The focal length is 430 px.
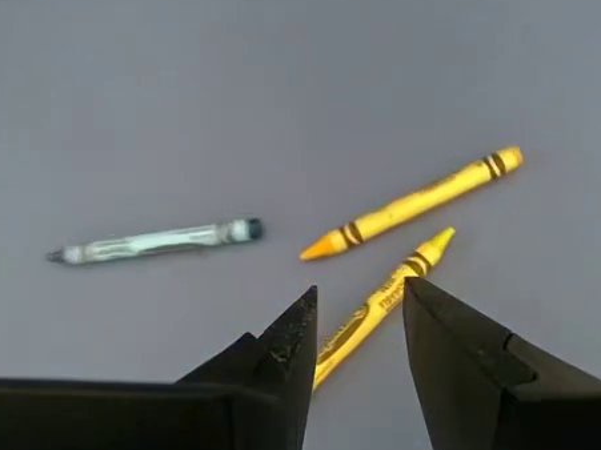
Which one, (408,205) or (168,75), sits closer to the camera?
(408,205)

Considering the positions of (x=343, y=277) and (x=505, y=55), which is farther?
(x=505, y=55)

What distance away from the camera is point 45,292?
18.4 cm

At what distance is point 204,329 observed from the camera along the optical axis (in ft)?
0.543

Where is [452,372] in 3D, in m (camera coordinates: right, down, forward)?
(0.027, 0.026, 0.075)

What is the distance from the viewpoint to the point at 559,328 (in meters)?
0.143

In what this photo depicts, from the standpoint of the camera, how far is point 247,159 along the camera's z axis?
0.191m

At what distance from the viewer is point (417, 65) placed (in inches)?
7.60

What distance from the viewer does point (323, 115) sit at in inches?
7.58

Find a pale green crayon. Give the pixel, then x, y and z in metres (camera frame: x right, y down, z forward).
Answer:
(153, 241), at (-0.060, 0.007, 0.178)

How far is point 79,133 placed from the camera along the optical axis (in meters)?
0.214

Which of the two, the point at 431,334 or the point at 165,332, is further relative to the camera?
the point at 165,332

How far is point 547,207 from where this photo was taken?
0.159 m

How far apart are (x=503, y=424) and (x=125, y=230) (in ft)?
0.550

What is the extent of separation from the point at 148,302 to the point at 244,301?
4.0cm

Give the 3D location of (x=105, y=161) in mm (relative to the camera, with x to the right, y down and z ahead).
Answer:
(-92, -30, 205)

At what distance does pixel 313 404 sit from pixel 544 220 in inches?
4.22

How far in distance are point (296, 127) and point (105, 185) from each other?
0.091 metres
